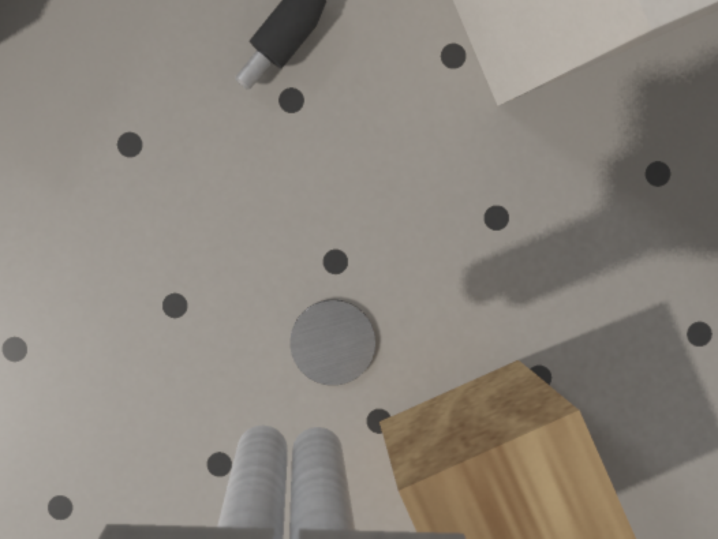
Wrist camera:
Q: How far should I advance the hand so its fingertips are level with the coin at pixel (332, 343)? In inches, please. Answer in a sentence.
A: The remaining forward travel before the fingers are even with the coin at pixel (332, 343) is 2.4 in.
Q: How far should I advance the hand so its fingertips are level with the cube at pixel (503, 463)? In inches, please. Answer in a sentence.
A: The remaining forward travel before the fingers are even with the cube at pixel (503, 463) is 0.7 in.
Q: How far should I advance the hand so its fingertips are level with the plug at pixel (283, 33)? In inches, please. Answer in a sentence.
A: The remaining forward travel before the fingers are even with the plug at pixel (283, 33) is 2.0 in.
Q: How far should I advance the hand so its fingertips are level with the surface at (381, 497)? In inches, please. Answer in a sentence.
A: The remaining forward travel before the fingers are even with the surface at (381, 497) is 2.5 in.
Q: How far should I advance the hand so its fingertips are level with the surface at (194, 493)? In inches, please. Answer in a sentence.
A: The remaining forward travel before the fingers are even with the surface at (194, 493) is 2.5 in.
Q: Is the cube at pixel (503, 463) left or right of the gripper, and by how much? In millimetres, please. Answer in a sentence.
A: Centering the tool tip on the cube at pixel (503, 463) calls for a sideways translation of 48 mm to the right.
